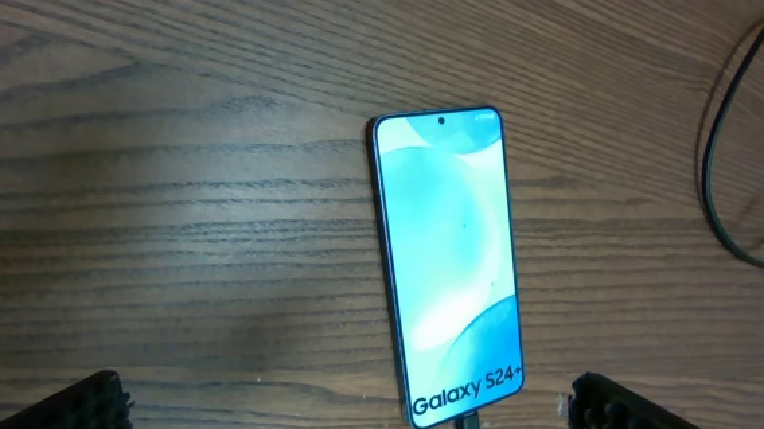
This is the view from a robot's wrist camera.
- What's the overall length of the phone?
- 15.8 centimetres
